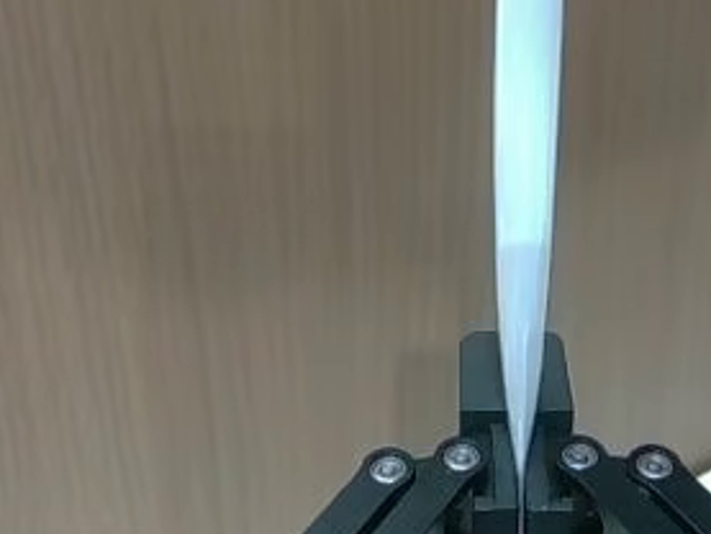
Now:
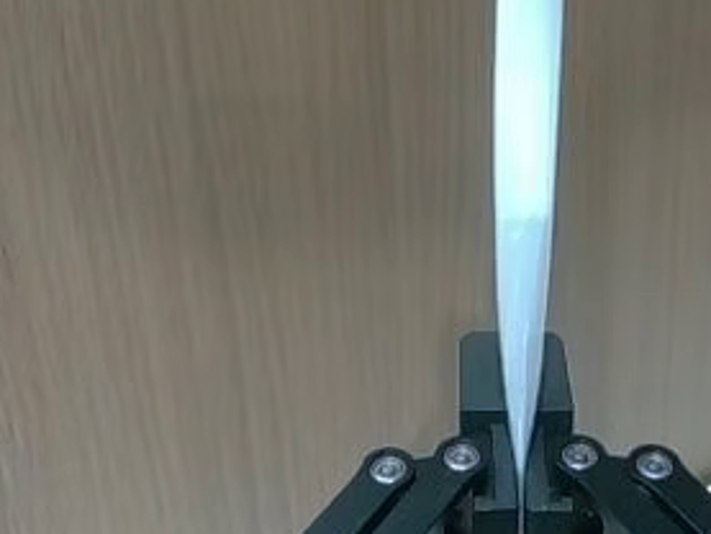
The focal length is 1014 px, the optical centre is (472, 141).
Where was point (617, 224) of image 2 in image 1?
[556, 264]
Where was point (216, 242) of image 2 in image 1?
[191, 283]
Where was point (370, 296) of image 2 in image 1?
[330, 331]
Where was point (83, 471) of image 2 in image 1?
[65, 491]
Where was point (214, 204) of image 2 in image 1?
[189, 248]
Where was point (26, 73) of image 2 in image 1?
[25, 134]
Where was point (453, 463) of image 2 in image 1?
on the gripper
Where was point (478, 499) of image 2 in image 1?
on the gripper
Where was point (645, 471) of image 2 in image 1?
on the gripper
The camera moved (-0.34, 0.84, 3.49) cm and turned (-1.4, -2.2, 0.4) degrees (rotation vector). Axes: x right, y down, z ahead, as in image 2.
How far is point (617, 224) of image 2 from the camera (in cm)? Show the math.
In image 1: (556, 264)
Lens distortion: small
With the camera's turn undone = (556, 264) rotated by (1.4, 2.2, -0.4) degrees = (596, 239)
Disparity in x = 596 - 617 = -21 px
Pixels from centre = 596 - 472 = 124 px
Depth = (focal length * move right - pixels from centre * move ahead) / disparity = (1014 * (-0.34) - 124 * 3.49) / (-21) = (-344.76 - 432.76) / (-21) = -777.52 / (-21) = 37.0 cm
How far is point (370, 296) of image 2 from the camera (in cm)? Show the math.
In image 1: (330, 331)
Lens distortion: small
With the camera's turn undone = (330, 331) rotated by (1.4, 2.2, -0.4) degrees = (371, 305)
Disparity in y = 305 - 296 = 9 px, too small to triangulate
Estimated depth ~ 32.2 cm
